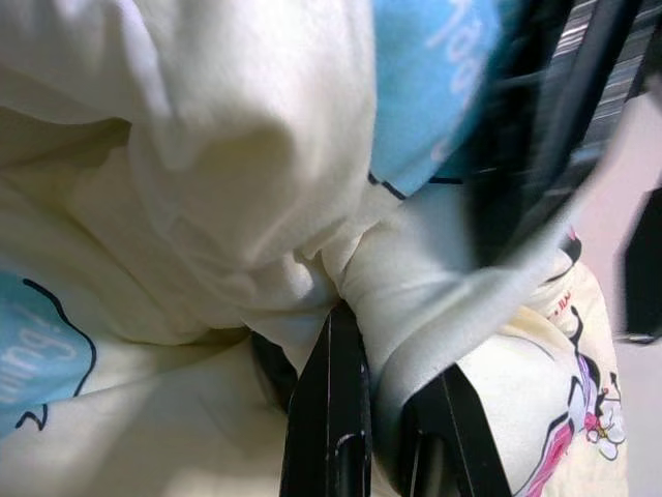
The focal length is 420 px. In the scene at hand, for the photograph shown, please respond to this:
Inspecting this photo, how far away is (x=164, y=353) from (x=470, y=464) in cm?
10.4

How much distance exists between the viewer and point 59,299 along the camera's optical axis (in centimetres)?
11.9

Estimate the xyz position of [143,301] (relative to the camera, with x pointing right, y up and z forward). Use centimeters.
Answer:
(-5.5, -1.8, 12.5)

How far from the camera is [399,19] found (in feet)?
0.202

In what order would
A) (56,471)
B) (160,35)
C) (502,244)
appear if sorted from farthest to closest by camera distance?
(56,471)
(502,244)
(160,35)

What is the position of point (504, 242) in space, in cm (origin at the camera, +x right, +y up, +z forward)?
(3.5, 0.0, 8.4)

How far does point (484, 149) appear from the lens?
7.9 cm

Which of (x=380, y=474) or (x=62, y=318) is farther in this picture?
(x=62, y=318)

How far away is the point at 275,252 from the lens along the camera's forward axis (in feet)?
0.277

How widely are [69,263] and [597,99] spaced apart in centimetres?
13.4

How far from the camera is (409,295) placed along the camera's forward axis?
0.272 feet

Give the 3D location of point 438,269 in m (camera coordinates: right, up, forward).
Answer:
(0.022, -0.006, 0.085)

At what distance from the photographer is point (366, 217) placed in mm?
88

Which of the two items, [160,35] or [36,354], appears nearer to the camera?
[160,35]

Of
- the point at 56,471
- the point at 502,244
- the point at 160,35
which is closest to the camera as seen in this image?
the point at 160,35

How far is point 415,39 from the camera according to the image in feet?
0.212

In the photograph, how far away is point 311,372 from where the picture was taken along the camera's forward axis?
2.91 inches

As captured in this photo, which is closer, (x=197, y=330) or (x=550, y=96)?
(x=550, y=96)

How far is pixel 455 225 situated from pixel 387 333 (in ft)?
0.087

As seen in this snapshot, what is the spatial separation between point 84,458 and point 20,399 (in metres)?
0.025

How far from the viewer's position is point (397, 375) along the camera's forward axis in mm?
74

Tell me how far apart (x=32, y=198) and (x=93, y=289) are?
1.16 inches

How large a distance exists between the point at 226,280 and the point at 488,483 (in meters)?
0.062
